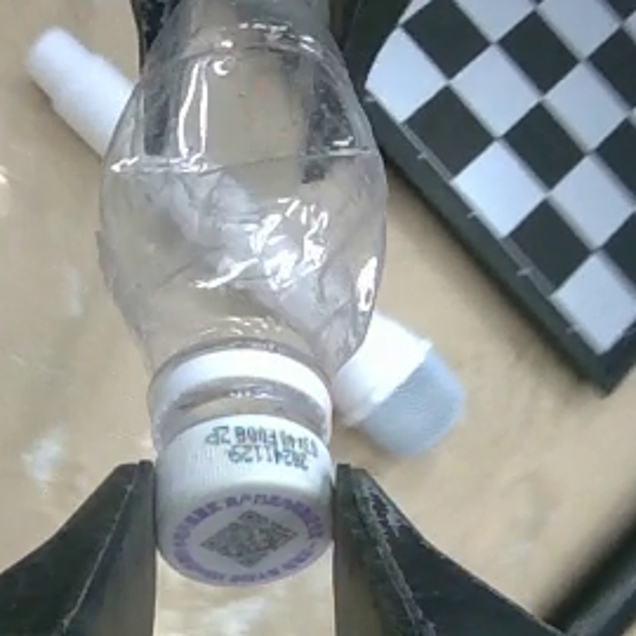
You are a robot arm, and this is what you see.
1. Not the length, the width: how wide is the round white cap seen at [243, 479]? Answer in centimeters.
2.7 cm
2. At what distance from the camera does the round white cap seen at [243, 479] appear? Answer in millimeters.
138 mm
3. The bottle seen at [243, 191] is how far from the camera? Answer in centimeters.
16.7 cm
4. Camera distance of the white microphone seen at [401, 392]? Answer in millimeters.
368 mm
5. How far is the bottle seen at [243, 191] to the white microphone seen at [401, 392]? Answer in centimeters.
21.3 cm
